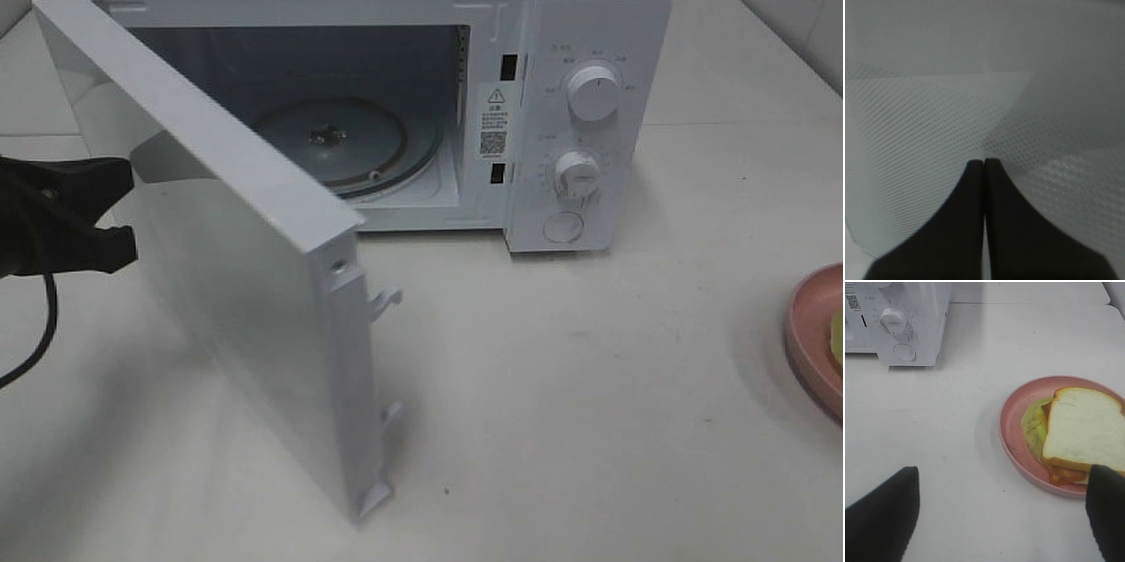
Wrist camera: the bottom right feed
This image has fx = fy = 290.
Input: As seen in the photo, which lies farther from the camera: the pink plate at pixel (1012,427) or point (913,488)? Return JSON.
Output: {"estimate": "pink plate at pixel (1012,427)"}
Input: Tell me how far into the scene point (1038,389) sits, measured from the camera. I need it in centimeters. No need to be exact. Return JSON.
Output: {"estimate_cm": 47}
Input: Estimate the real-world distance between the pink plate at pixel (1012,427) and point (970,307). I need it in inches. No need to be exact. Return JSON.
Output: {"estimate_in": 14}
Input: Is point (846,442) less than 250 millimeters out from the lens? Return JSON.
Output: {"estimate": false}
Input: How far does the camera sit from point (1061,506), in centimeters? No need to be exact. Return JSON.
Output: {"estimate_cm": 37}
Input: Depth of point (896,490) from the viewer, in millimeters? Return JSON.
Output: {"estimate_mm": 98}
